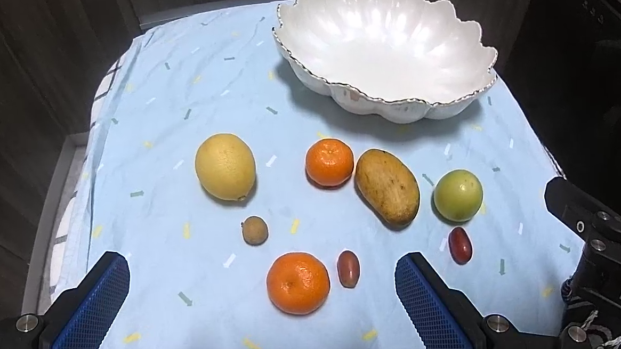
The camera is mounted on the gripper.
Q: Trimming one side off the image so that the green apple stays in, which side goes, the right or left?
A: left
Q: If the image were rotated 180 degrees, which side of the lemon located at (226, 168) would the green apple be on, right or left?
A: left
